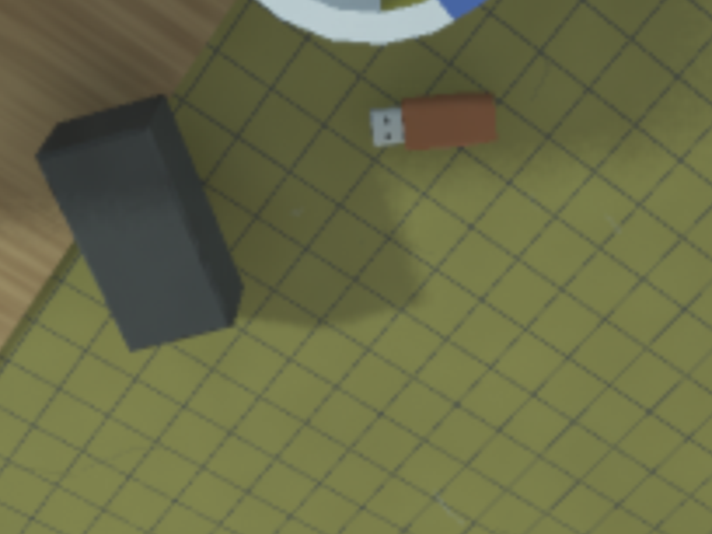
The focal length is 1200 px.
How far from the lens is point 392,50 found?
26.0 cm

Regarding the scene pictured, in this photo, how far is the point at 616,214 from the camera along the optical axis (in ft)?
0.90

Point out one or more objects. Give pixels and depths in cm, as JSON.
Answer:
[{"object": "plug", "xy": [438, 120], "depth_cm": 26.0}, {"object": "block", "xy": [144, 221], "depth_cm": 25.6}]

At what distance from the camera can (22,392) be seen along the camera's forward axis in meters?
0.30

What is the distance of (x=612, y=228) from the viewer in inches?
10.91
